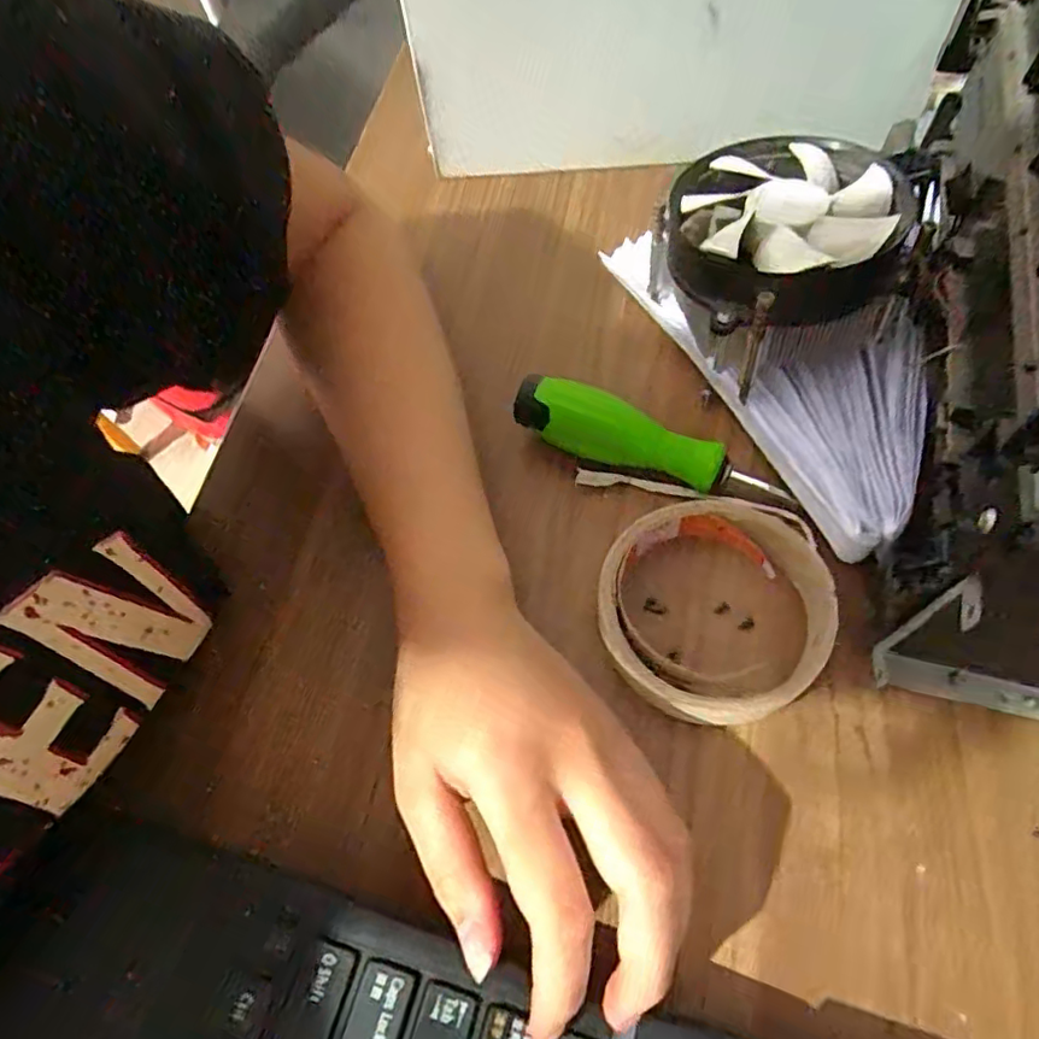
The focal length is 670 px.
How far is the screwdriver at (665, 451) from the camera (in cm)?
29.9
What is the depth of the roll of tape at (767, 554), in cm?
26.9
